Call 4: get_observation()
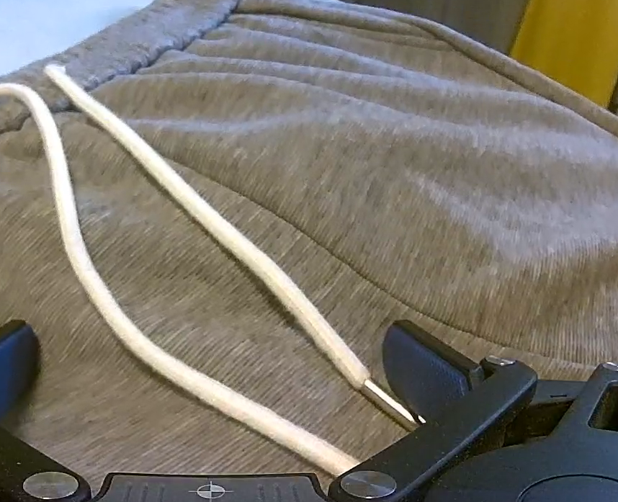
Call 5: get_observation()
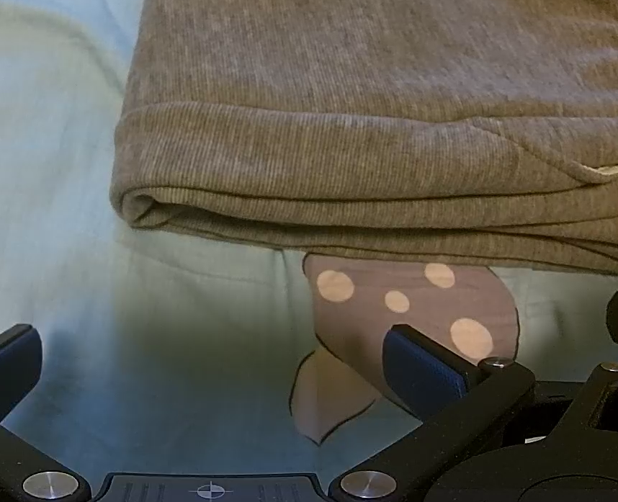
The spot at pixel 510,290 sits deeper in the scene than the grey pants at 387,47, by 4 cm.
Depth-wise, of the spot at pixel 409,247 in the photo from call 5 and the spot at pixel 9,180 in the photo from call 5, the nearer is the spot at pixel 9,180 in the photo from call 5.
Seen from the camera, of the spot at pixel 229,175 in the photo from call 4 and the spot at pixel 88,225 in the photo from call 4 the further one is the spot at pixel 229,175 in the photo from call 4.
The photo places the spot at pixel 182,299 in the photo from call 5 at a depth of 20 cm.
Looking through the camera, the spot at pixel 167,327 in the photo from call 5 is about 19 cm away.
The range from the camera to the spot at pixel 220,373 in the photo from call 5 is 19 cm.
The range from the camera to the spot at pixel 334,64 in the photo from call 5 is 19 cm.
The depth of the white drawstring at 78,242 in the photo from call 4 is 14 cm.
